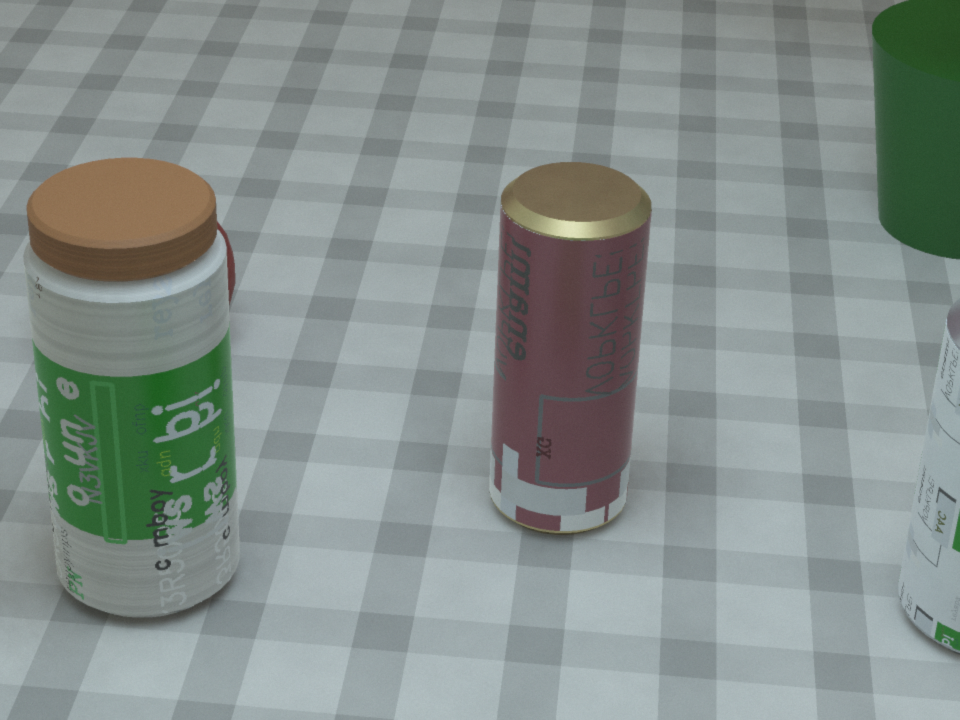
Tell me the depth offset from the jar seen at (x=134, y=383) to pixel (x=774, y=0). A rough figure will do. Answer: Roughly 0.56 meters
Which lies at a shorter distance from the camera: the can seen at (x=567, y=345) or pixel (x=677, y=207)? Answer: The can seen at (x=567, y=345)
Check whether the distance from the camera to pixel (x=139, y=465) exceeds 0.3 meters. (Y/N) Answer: Y
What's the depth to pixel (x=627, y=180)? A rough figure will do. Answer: Roughly 0.71 meters
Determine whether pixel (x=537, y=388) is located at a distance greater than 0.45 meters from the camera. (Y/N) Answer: Y
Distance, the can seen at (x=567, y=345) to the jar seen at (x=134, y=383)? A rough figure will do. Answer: Roughly 0.15 meters
